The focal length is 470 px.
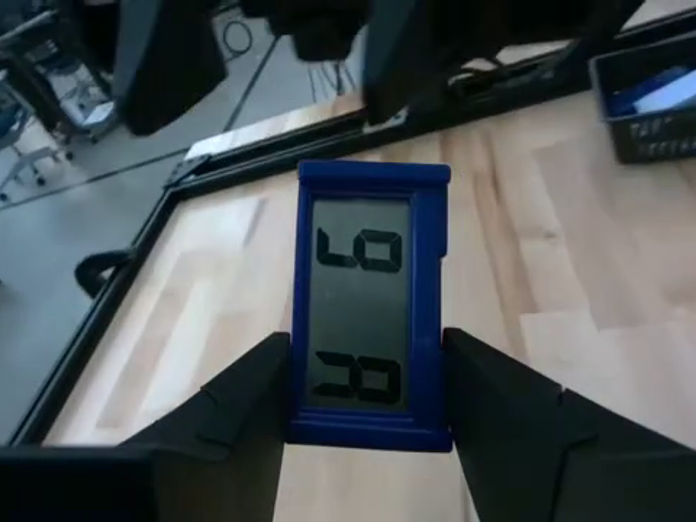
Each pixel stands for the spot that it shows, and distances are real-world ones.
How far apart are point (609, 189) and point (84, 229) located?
10.190 feet

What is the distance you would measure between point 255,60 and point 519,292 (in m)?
4.215

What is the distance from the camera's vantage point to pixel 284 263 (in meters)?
0.459

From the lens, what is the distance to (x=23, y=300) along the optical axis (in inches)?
97.78

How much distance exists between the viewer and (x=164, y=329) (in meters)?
0.447

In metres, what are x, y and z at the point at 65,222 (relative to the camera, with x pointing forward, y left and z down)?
(3.054, 1.897, -0.259)

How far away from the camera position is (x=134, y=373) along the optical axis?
1.369 ft

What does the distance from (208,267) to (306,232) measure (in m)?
0.421

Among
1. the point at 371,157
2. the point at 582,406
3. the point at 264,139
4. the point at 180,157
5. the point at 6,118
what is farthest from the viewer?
the point at 6,118

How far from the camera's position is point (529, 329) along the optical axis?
1.034ft

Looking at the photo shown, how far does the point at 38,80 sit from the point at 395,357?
185.69 inches

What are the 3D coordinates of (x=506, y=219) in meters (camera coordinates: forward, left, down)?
(0.398, -0.132, -0.034)

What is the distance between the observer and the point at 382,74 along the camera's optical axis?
0.323ft

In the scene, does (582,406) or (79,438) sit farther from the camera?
(79,438)

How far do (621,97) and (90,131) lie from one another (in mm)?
4498

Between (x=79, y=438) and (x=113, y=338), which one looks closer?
(x=79, y=438)

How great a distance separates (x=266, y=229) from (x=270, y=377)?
445 mm

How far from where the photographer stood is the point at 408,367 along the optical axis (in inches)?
3.77

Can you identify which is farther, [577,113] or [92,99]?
[92,99]

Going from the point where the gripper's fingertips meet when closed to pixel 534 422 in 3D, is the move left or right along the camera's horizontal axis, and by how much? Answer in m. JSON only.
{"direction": "right", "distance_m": 0.021}

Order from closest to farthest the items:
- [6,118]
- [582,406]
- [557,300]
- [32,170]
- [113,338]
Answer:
[582,406], [557,300], [113,338], [6,118], [32,170]

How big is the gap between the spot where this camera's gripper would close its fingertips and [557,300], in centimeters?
25.5

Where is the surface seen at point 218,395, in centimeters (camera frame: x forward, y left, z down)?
(7.0, 2.0, 2.0)

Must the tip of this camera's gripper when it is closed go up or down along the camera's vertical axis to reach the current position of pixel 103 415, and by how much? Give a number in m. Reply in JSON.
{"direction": "down", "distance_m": 0.113}

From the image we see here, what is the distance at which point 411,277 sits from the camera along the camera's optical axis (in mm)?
99

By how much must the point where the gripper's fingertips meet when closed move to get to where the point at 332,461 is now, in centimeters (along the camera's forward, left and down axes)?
(18.5, 1.5, 10.7)

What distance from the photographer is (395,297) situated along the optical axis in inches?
3.88
